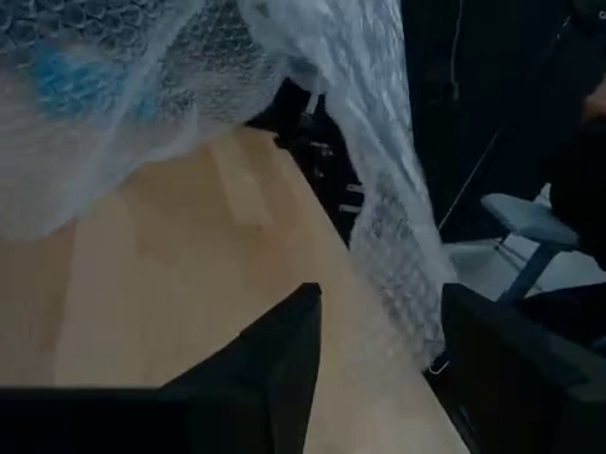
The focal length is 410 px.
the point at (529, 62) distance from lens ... 1.586 m
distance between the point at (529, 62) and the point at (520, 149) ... 0.444 m
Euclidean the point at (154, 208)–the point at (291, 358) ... 0.337 m
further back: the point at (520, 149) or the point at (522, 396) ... the point at (520, 149)
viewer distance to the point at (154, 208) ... 0.378 m
